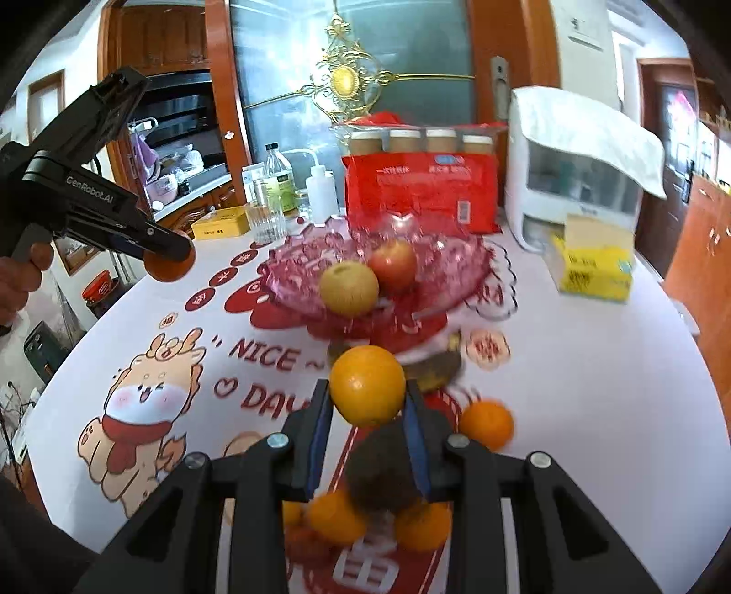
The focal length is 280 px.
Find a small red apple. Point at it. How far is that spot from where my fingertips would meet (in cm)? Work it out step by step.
Where the fingertips would meet: at (368, 391), depth: about 12.9 cm
Small red apple: at (392, 262), depth: about 33.2 cm
Ahead = object depth - fingertip depth = 33.2 - 12.9 = 20.3 cm
Right of the fingertips: about 3.0 cm
Down from the fingertips: about -9.9 cm
Distance = sqrt(ahead^2 + right^2 + down^2) = sqrt(20.3^2 + 3.0^2 + (-9.9)^2) = 22.8 cm
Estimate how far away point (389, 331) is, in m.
0.314
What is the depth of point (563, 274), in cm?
31.9
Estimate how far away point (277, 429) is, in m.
0.230
